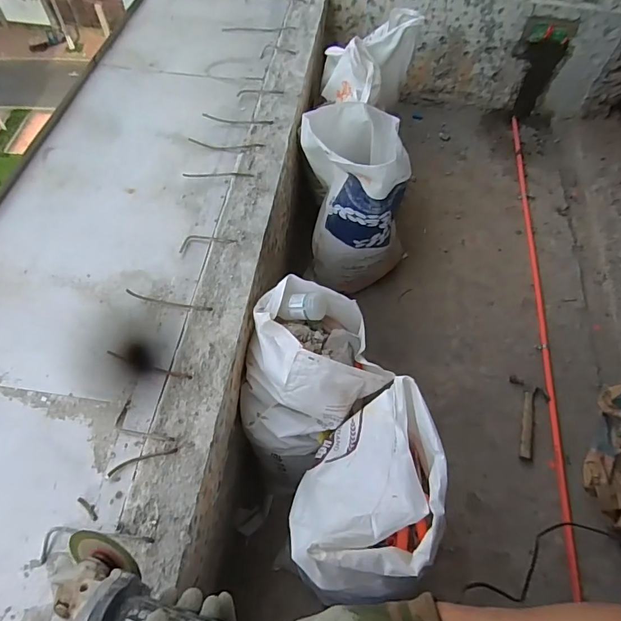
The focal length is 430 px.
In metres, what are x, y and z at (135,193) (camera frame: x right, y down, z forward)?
(-0.481, -0.322, 1.168)

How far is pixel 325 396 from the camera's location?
91.4cm

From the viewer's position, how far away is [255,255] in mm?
1056

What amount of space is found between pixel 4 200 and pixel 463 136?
1865 mm

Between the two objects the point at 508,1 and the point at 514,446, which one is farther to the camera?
the point at 508,1

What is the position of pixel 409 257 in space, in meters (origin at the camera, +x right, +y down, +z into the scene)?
(0.396, -0.214, 1.724)

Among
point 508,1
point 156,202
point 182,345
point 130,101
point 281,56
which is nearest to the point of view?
point 182,345

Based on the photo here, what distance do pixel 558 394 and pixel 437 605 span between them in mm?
1295

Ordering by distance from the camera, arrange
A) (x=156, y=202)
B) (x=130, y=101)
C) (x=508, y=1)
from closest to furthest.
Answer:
(x=156, y=202)
(x=130, y=101)
(x=508, y=1)

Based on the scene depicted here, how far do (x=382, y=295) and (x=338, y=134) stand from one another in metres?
0.655

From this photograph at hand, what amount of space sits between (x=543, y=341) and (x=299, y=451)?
1030mm

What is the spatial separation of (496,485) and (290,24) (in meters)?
1.747

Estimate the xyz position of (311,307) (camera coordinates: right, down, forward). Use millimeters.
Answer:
(2, -7, 1014)

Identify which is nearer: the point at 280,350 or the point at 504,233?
the point at 280,350

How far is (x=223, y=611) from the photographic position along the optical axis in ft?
1.390

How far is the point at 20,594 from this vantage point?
2.279ft

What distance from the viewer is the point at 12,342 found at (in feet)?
3.023

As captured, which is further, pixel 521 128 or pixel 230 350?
pixel 521 128

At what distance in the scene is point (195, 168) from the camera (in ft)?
3.947

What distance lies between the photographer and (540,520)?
1295mm

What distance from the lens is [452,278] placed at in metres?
1.640

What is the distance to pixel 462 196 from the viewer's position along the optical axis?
189.7cm

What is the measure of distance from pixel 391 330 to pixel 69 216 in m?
1.112
